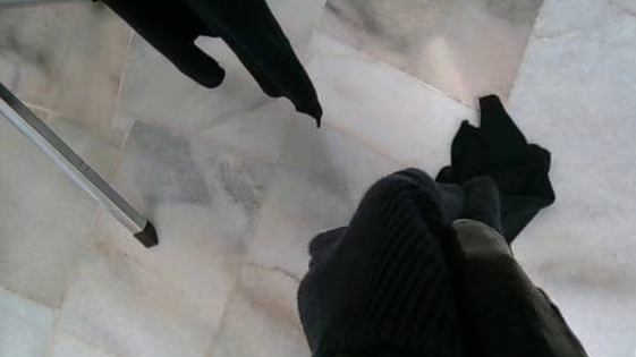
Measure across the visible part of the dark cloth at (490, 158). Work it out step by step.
Actual size ≈ 15.8 cm
Edges: (458, 131), (546, 206)
Size in the image = √((546 - 458)² + (206 - 131)²) = 116 px
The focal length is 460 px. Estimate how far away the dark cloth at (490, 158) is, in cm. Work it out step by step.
Distance from the camera = focal length · actual size / size in the image = 460 · 15.8 / 116 = 62.7 cm
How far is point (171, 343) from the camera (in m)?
0.681
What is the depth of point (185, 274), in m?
0.688
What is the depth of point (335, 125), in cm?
67.7
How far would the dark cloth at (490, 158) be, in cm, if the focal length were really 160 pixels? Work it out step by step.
Distance from the camera = focal length · actual size / size in the image = 160 · 15.8 / 116 = 21.8 cm
